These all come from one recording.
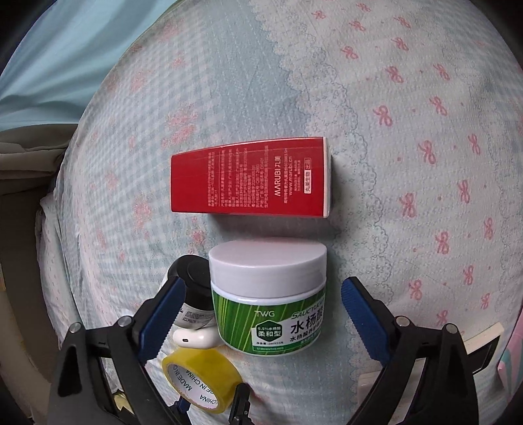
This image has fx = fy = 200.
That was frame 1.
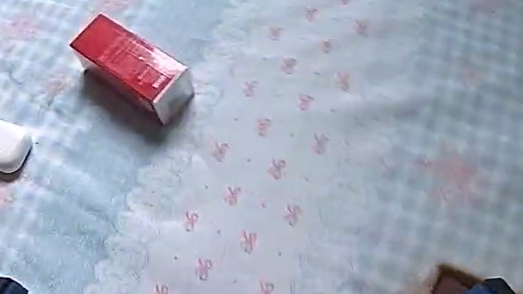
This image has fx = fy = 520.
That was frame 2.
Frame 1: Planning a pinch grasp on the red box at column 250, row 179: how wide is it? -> I'd put it at 1.6 inches.
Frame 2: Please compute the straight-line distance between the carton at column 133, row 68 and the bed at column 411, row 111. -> ~9.1 inches
